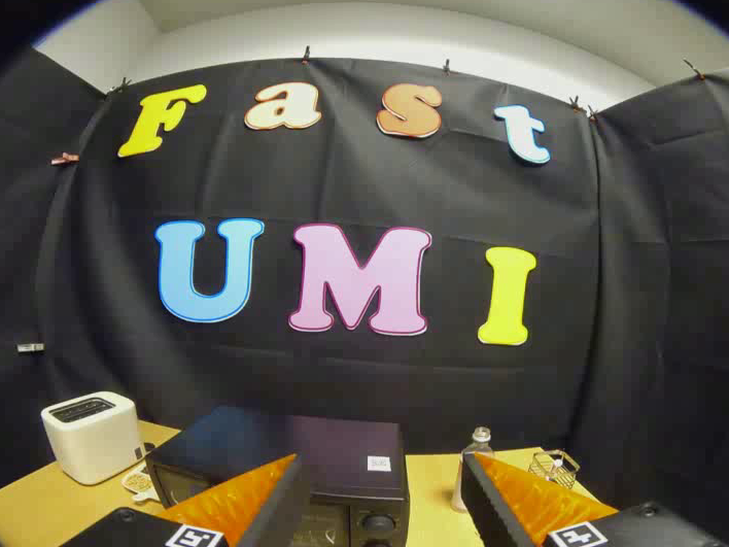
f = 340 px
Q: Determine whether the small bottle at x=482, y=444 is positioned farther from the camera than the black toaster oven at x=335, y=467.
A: Yes
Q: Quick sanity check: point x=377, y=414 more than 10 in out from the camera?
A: Yes
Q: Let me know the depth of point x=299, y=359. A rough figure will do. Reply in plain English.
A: Along the camera's viewing axis, point x=299, y=359 is 32 in out.
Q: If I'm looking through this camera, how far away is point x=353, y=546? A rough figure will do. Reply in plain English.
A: The picture puts point x=353, y=546 at a depth of 10 in.
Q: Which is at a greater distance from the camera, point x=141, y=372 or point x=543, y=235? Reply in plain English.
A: Of point x=141, y=372 and point x=543, y=235, the more distant from the viewpoint is point x=543, y=235.
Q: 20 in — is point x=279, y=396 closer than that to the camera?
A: No
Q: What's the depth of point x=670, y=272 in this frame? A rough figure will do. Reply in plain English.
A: Measured from the camera, point x=670, y=272 is 27 in away.
